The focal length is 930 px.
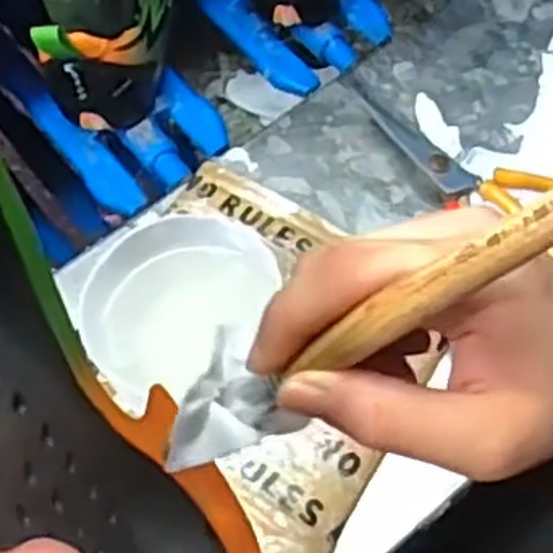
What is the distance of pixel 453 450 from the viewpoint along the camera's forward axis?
0.748 feet

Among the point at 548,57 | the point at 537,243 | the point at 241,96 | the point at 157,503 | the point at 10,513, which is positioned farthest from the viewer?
the point at 241,96

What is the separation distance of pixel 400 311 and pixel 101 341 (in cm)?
27.2

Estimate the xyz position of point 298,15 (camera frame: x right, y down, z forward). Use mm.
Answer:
(15, -176, 617)

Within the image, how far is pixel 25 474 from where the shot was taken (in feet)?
0.74

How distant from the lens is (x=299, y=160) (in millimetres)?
558

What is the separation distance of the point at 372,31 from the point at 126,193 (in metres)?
0.21

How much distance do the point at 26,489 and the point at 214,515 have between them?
0.08 meters

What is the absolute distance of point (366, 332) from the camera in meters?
0.22

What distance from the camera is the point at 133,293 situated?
46.2 centimetres

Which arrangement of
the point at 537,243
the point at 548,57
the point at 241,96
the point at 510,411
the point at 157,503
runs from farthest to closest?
1. the point at 241,96
2. the point at 548,57
3. the point at 157,503
4. the point at 510,411
5. the point at 537,243

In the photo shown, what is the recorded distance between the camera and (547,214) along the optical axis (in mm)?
185

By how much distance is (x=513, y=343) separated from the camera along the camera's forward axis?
225 mm

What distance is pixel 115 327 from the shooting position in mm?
462

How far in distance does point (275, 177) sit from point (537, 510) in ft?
0.87

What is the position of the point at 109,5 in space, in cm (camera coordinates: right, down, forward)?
(-9.9, -16.1, 55.0)

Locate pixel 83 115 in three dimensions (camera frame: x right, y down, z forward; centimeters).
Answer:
(-12.2, -10.2, 59.2)

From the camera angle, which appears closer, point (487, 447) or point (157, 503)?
point (487, 447)

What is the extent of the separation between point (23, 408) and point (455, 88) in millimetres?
412

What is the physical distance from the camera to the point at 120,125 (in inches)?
23.83

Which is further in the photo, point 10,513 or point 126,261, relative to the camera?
point 126,261

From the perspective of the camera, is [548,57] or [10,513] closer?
[10,513]

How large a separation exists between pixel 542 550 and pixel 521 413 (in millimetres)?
379
